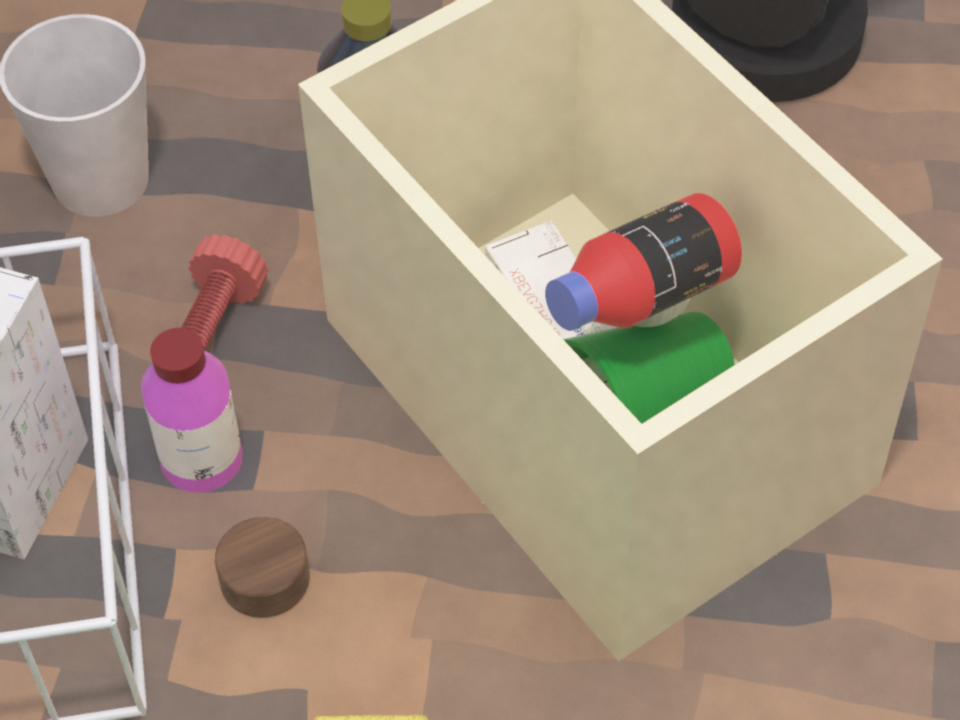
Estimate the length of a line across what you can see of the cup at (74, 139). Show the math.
Physical size ≈ 13.0 cm
Endpoints: (71, 15), (77, 213)
Size in the image = sqrt((77 - 71)^2 + (213 - 15)^2) = 198 px
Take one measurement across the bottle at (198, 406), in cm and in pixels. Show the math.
Physical size ≈ 4.8 cm
Endpoints: (149, 419), (231, 399)
Size in the image = sqrt((231 - 149)^2 + (419 - 399)^2) = 84 px
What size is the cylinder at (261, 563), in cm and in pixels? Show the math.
Physical size ≈ 5.8 cm
Endpoints: (252, 518), (272, 616)
Size in the image = sqrt((272 - 252)^2 + (616 - 518)^2) = 100 px
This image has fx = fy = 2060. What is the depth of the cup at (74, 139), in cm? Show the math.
Distance from the camera = focal length * physical size / size in the image = 2060 * 13.0 / 198 = 135.3 cm
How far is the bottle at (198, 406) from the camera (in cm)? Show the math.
Distance from the camera = focal length * physical size / size in the image = 2060 * 4.8 / 84 = 117.7 cm
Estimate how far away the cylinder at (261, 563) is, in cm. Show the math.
Distance from the camera = focal length * physical size / size in the image = 2060 * 5.8 / 100 = 119.5 cm
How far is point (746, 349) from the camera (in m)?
1.269
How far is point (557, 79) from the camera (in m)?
1.264
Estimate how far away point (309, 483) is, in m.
1.243
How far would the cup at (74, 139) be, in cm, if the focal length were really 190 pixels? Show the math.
Distance from the camera = focal length * physical size / size in the image = 190 * 13.0 / 198 = 12.5 cm
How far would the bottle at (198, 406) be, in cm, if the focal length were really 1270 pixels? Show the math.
Distance from the camera = focal length * physical size / size in the image = 1270 * 4.8 / 84 = 72.6 cm
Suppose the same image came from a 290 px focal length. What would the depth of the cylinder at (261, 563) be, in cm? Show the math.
Distance from the camera = focal length * physical size / size in the image = 290 * 5.8 / 100 = 16.8 cm
